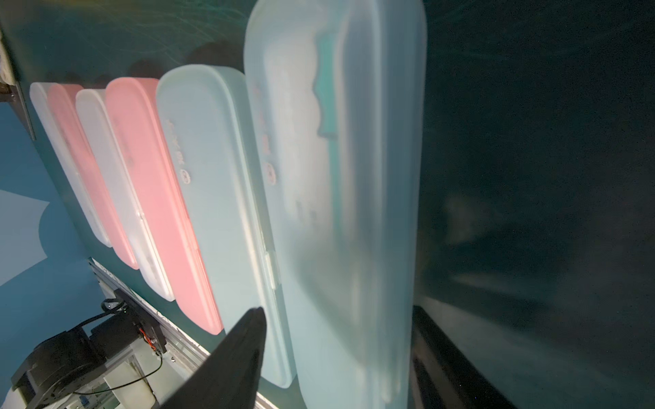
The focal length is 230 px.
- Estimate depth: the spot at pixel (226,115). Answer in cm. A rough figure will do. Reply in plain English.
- The distance between the lens and the spot at pixel (226,115) is 11 centimetres.
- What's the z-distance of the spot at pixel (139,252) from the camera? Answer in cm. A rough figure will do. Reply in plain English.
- The estimated depth of the spot at pixel (139,252) from the camera is 26 centimetres.
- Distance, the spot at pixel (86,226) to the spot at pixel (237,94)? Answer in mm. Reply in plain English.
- A straight line from the spot at pixel (86,226) to the spot at pixel (237,94) would be 614 millimetres long.
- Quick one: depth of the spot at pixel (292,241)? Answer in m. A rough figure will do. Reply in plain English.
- The depth of the spot at pixel (292,241) is 0.10 metres.
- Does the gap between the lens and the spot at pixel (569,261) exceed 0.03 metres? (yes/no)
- Yes.
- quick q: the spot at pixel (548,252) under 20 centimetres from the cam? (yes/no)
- Yes.
